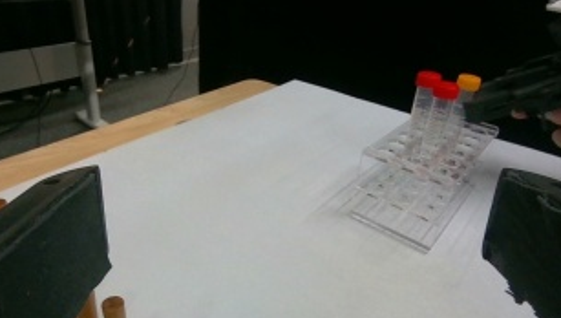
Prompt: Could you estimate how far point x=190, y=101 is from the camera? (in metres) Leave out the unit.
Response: 0.659

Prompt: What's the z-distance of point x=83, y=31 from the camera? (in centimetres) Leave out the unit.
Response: 162.4

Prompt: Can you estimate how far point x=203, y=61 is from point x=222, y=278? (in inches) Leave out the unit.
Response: 56.3

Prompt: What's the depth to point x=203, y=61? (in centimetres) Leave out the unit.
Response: 161.6

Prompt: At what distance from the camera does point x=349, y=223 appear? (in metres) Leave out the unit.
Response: 0.377

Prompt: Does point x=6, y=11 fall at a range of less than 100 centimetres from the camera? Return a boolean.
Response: false

